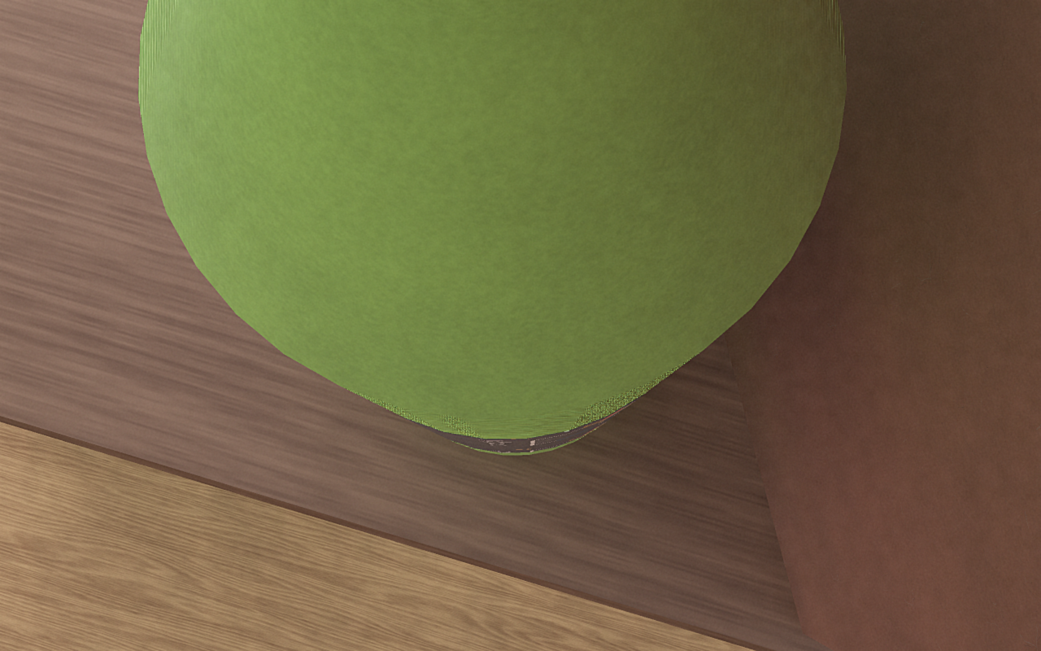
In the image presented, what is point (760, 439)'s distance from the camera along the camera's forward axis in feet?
1.18

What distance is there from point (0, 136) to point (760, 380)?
25.5 centimetres

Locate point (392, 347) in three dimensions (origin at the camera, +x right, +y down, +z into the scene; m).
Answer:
(-0.014, 0.002, 0.132)

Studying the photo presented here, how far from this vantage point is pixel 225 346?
377mm

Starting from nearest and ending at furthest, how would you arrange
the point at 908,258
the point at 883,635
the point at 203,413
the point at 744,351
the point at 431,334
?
1. the point at 431,334
2. the point at 908,258
3. the point at 883,635
4. the point at 744,351
5. the point at 203,413

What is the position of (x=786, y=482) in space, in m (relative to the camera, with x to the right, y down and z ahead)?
(0.076, 0.045, 0.337)

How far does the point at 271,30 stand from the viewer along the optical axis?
0.342 feet

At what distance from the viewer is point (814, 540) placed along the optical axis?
0.32 metres

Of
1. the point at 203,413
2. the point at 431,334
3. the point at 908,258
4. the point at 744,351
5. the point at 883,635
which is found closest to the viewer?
the point at 431,334

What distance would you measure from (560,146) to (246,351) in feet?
0.94

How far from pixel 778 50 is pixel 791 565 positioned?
0.856 feet

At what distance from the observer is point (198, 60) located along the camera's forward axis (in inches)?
4.76

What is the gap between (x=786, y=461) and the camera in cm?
33.1

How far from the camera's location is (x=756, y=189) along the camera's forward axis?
0.13 m

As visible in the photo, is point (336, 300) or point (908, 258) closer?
point (336, 300)

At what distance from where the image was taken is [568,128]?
104mm

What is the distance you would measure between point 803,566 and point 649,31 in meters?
0.27

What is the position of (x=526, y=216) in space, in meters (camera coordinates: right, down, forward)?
(0.001, -0.010, 0.112)

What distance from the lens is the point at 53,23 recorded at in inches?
15.41

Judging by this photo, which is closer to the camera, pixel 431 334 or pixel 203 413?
pixel 431 334

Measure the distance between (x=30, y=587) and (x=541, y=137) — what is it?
1.07 m
